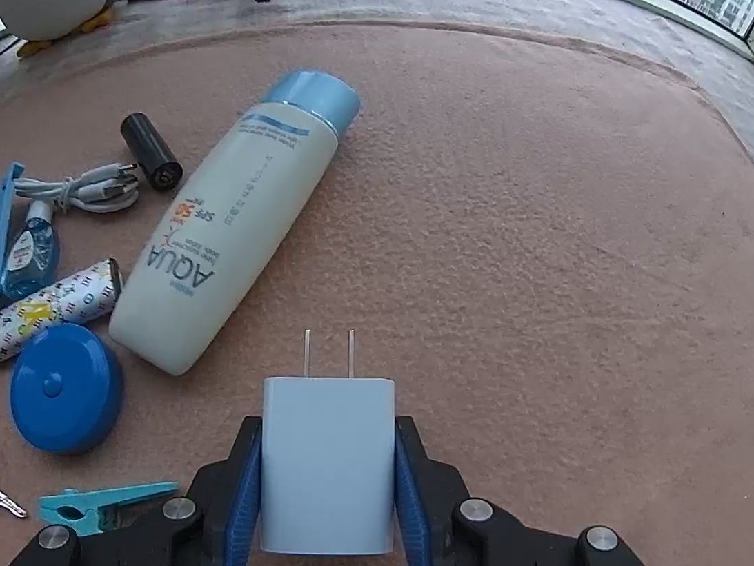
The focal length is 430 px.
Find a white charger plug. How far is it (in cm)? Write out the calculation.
Pixel: (325, 498)
Endpoints: (262, 441), (394, 443)
Size in pixels = sqrt((394 - 262)^2 + (443 - 441)^2) = 132 px
Actual size: about 3.5 cm
Distance from the camera = focal length * actual size / size in pixels = 430 * 3.5 / 132 = 11.4 cm
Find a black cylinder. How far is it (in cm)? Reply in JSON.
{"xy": [145, 143], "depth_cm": 17.7}
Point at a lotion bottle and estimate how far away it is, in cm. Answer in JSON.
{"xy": [222, 227], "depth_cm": 14.2}
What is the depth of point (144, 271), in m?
0.140
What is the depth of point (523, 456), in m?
0.132
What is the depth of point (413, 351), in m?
0.149
